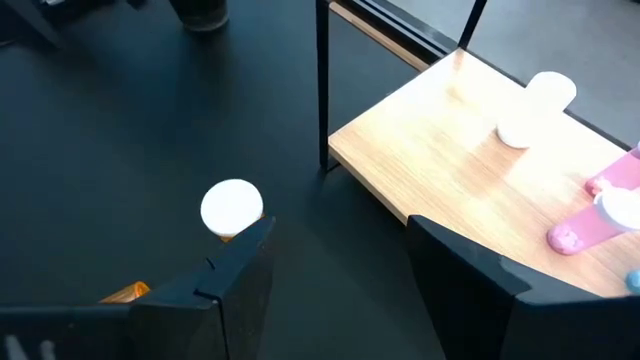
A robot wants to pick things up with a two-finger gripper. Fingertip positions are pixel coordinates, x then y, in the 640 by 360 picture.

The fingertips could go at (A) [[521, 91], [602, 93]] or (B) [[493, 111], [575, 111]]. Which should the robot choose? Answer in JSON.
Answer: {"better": "B", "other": "finger_hits_object"}

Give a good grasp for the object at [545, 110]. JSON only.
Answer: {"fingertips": [[504, 95], [566, 129]]}

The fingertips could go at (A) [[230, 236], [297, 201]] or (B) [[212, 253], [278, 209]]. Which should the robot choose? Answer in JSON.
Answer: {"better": "B", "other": "finger_hits_object"}

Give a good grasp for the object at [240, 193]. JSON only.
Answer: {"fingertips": [[201, 240], [273, 199]]}

